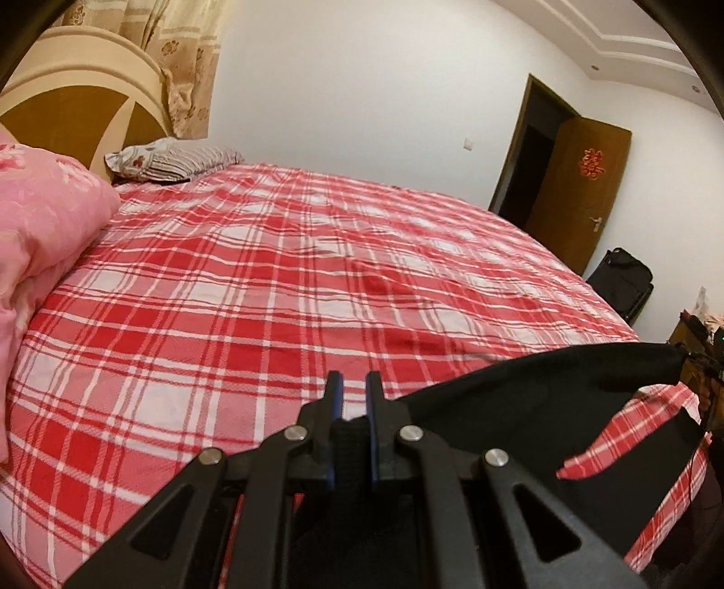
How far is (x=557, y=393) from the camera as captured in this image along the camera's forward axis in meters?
0.187

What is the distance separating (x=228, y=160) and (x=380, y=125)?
4.342 ft

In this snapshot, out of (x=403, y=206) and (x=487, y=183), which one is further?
(x=487, y=183)

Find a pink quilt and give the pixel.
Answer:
(40, 236)

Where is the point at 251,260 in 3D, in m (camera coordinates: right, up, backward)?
(-0.155, 0.049, -0.369)

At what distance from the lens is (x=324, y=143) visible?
182.8cm

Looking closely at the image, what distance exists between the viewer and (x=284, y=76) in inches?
57.77

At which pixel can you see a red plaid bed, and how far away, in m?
[271,295], 0.316 m

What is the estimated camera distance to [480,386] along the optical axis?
0.598 ft

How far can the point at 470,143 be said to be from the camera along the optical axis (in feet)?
6.524

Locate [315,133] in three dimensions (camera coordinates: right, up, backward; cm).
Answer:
(-32.9, 117.7, -177.5)

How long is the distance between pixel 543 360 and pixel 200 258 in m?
0.431

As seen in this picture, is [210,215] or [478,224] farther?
[478,224]

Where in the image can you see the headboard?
[81,104]

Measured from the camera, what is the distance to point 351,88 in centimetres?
162.2

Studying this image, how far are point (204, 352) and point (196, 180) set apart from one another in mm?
689

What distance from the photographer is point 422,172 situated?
208.9 centimetres

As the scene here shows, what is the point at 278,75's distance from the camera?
1454mm

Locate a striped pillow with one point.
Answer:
(176,158)

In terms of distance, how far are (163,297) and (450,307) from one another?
1.261 feet

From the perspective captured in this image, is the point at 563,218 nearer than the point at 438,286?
No
